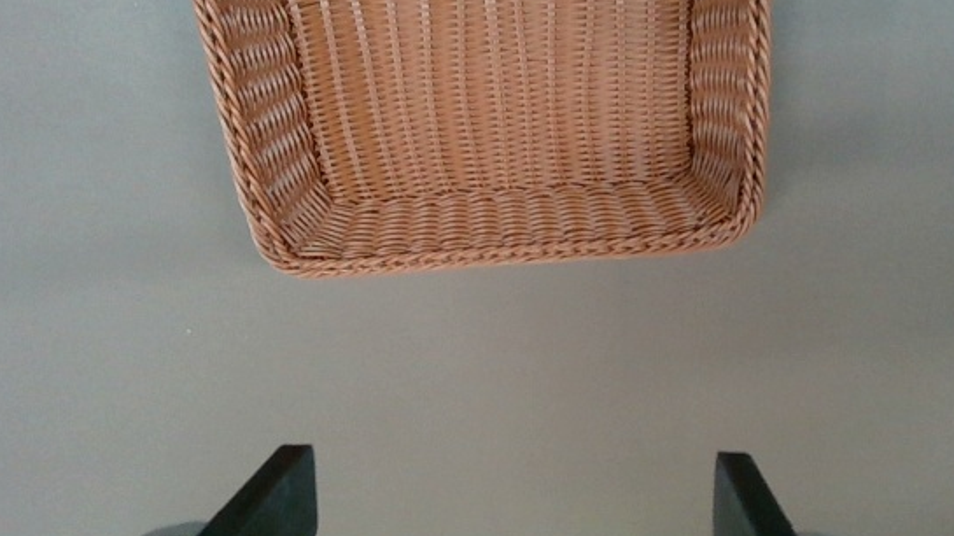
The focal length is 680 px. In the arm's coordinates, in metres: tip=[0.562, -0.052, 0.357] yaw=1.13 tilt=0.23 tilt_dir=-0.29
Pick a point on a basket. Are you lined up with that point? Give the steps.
Basket: pixel (477, 65)
Spot straight below the gripper: (526, 169)
Gap right in the picture ≈ -0.031 m
Gap up in the picture ≈ 0.076 m
Picture right, in the arm's axes = (cos(yaw), sin(yaw)) = (cos(1.13), sin(1.13)) = (0.427, 0.904)
Picture up, in the arm's axes = (-sin(yaw), cos(yaw)) = (-0.904, 0.427)
Move = gap right × picture right + gap up × picture up = -0.031 × (0.427, 0.904) + 0.076 × (-0.904, 0.427) = (-0.082, 0.004) m
Target = tip + move = (0.562, -0.052) + (-0.082, 0.004) = (0.480, -0.048) m
Length of the move = √((-0.082)² + 0.004²) = 0.082 m
Lined up (within 0.02 m)? 0.082 ≥ 0.02, so no
